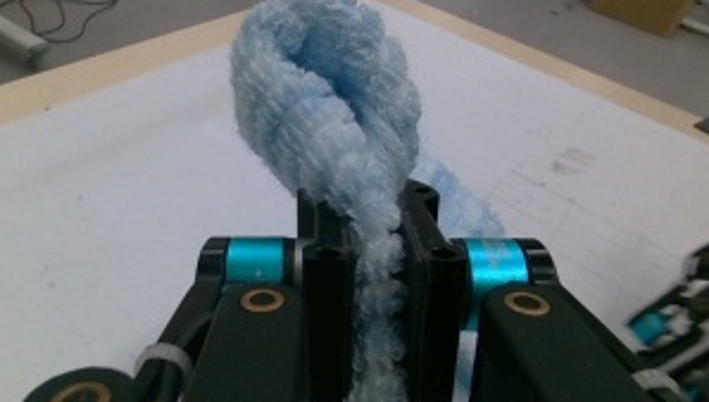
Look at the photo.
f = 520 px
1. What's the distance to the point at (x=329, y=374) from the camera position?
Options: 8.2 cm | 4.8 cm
8.2 cm
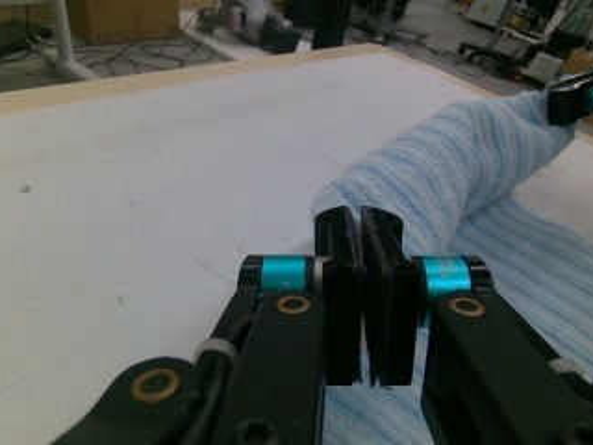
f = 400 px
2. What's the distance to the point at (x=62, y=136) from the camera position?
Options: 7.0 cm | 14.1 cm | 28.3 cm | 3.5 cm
28.3 cm
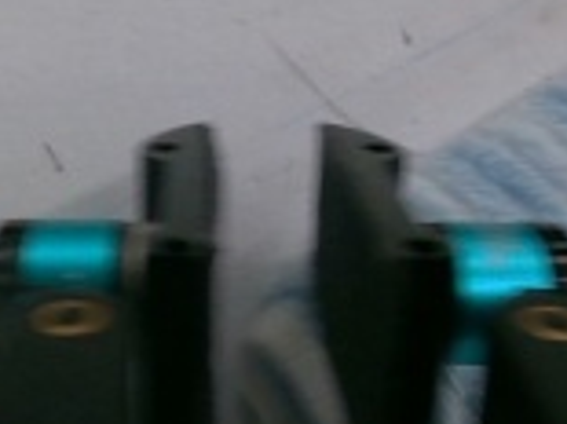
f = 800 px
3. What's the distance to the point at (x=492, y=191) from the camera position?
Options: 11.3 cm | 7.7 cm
11.3 cm
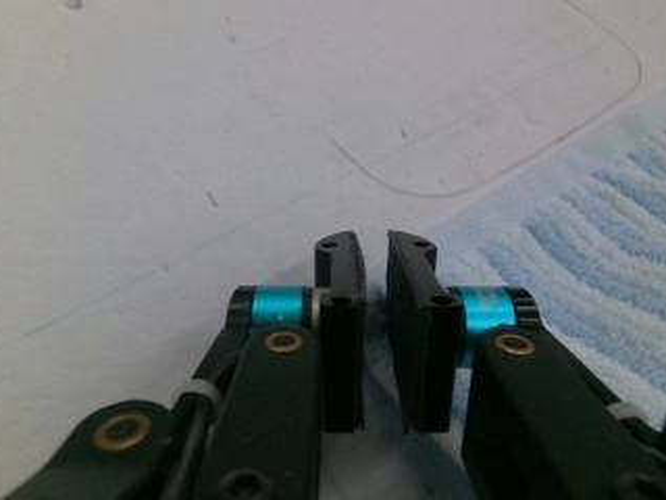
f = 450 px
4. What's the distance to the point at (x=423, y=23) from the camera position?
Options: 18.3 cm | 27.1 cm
18.3 cm
